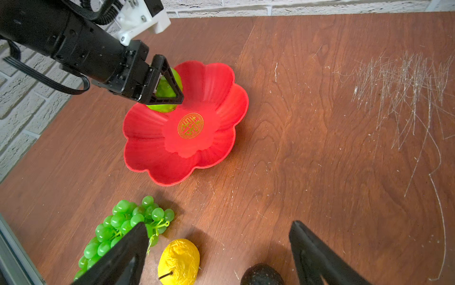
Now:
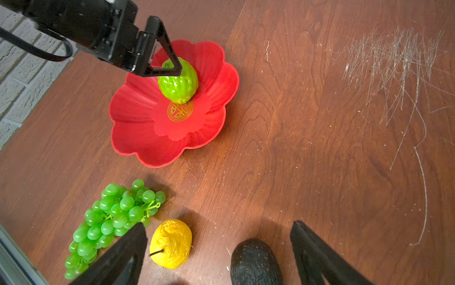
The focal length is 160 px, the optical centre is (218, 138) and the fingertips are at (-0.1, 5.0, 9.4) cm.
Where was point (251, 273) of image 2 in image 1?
out of view
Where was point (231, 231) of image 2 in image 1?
[239, 254]
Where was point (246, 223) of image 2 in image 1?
[254, 246]
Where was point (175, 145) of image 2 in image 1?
[184, 162]
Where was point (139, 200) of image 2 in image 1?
[149, 217]
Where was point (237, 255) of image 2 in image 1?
[247, 282]
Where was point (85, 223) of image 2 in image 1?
[95, 239]
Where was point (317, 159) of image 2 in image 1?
[327, 182]
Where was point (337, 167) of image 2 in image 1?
[348, 191]
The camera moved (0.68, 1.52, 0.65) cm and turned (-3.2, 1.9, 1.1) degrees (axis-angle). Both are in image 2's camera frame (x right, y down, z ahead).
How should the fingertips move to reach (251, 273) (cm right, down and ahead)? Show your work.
Same point in image 1: out of view, so can't triangulate
Depth ≈ 16.1 cm
Right of the camera ≈ 3.4 cm
Down from the camera ≈ 12.7 cm
Offset = (right, down, depth) - fingertips = (3.4, 12.7, 16.1) - (-0.1, 5.0, 9.4) = (3.5, 7.7, 6.7) cm
Between the fingers? no
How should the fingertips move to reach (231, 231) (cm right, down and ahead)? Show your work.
Same point in image 1: (239, 254)
Lens distortion: small
Corrected for the turn = (239, 254) rotated by (3.2, -1.9, -1.1) degrees = (235, 240)
Disparity in y = 240 - 231 = 9 px, too small to triangulate
Depth ≈ 23.2 cm
Right of the camera ≈ 1.9 cm
Down from the camera ≈ 12.6 cm
Offset = (right, down, depth) - fingertips = (1.9, 12.6, 23.2) - (-0.1, 5.0, 9.4) = (2.0, 7.6, 13.8) cm
Between the fingers? no
